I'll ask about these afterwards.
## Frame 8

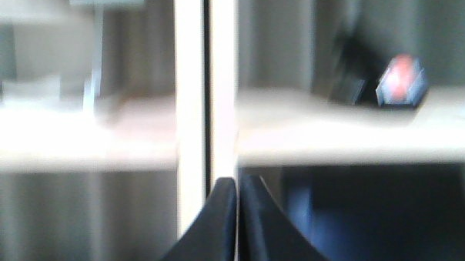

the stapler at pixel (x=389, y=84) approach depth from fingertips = 0.243 m
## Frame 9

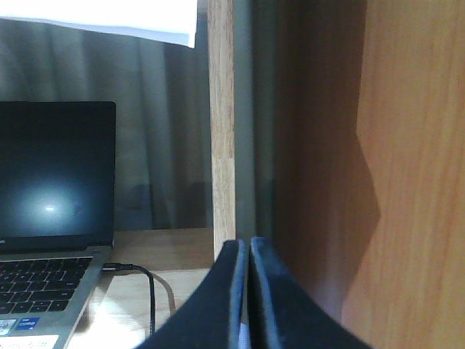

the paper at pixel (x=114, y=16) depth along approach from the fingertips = 0.114 m
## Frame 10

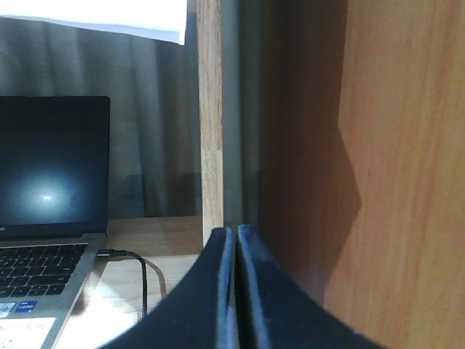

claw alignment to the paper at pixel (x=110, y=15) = left: 0.066 m, up: 0.076 m
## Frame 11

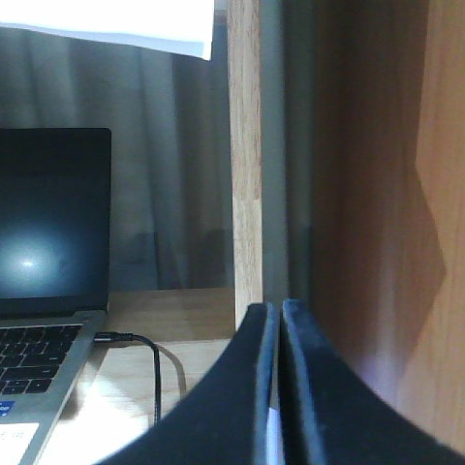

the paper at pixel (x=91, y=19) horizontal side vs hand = left
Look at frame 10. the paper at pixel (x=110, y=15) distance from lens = 0.199 m
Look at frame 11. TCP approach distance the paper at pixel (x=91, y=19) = 0.111 m
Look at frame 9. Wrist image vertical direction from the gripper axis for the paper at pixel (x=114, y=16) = up
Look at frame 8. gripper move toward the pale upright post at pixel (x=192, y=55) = left: 0.029 m, up: 0.006 m, forward: 0.169 m
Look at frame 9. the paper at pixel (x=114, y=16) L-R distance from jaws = left: 0.067 m
